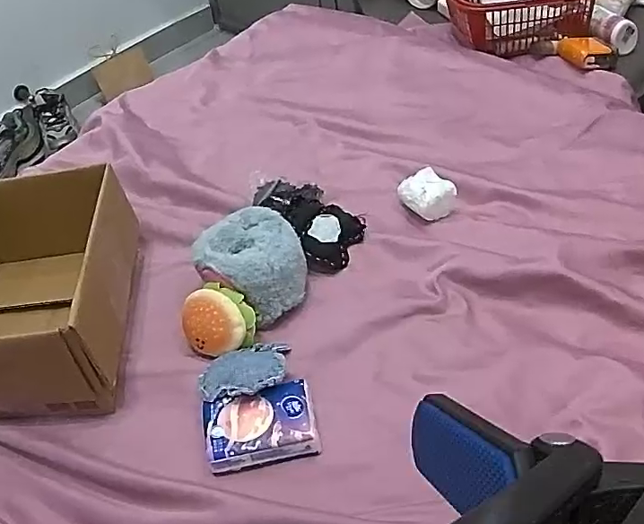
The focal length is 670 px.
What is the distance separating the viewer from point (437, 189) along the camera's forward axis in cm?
54.2

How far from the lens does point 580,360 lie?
0.426 m

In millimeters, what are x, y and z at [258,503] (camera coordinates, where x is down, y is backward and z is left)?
(141, -371, 33)

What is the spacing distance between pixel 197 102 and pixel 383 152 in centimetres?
22.9

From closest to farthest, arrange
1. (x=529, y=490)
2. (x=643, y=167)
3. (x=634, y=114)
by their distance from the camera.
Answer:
(x=529, y=490) < (x=643, y=167) < (x=634, y=114)

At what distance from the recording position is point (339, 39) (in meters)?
0.776

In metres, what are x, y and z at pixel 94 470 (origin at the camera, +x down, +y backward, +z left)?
(0.138, -0.402, 0.143)

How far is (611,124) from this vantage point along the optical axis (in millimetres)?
606

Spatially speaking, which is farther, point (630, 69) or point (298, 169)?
point (630, 69)

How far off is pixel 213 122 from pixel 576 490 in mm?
649

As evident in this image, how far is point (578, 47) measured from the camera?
0.720 meters

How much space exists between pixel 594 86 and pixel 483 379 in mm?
425

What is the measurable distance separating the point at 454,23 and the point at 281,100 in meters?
0.265

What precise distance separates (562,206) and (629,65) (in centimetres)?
32.8

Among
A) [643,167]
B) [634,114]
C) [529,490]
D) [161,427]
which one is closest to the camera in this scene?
[529,490]

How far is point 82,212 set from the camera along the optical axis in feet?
1.780

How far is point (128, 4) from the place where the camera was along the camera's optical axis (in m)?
1.614

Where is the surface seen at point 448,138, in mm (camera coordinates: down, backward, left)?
(-116, -627, -124)

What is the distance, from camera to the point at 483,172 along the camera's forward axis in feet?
1.930

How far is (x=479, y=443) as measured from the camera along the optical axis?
109mm

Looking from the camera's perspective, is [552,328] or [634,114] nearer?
[552,328]

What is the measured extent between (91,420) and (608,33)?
0.717 meters

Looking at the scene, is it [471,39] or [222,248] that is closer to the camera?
[222,248]
